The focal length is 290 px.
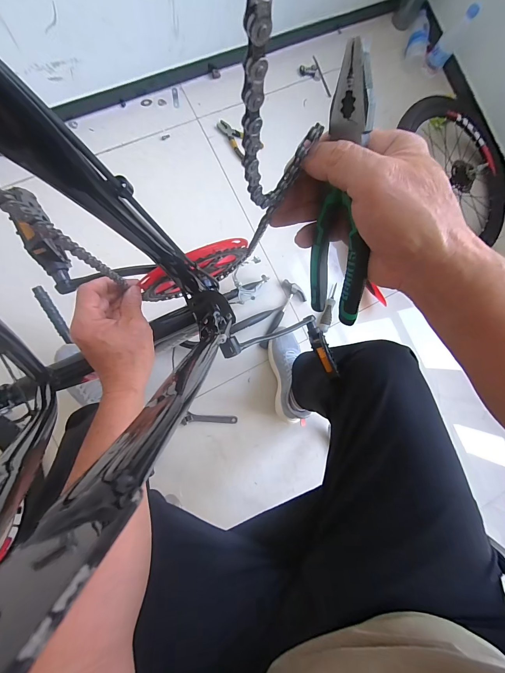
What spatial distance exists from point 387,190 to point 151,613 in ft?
1.692

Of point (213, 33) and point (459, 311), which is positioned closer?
point (459, 311)

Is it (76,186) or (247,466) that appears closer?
(76,186)

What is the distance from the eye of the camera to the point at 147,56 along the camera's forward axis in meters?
0.809

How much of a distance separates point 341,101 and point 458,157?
109.7 cm

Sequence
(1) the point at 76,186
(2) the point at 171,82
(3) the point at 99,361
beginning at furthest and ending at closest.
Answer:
(2) the point at 171,82, (3) the point at 99,361, (1) the point at 76,186

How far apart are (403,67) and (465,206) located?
0.562m

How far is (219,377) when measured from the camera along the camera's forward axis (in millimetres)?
885

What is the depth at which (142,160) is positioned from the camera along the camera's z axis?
0.892 metres

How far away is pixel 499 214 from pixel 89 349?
133.8 cm

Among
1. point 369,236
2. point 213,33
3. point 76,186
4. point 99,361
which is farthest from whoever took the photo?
point 213,33

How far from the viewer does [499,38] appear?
3.113ft

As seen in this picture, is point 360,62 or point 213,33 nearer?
point 360,62

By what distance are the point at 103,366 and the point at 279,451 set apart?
2.317 feet

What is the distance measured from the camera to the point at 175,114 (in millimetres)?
917

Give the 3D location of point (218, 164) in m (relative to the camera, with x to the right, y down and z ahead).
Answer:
(-0.107, -0.546, 0.919)

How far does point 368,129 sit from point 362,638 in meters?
0.427

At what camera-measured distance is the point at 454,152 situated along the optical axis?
0.964 metres

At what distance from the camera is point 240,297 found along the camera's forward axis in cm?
86.7

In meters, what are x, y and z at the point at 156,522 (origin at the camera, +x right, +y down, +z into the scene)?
(-0.133, 0.259, 0.403)

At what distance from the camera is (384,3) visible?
976mm

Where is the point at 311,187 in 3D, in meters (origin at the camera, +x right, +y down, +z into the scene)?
(0.047, -0.120, 0.233)

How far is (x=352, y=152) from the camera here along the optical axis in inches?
7.20
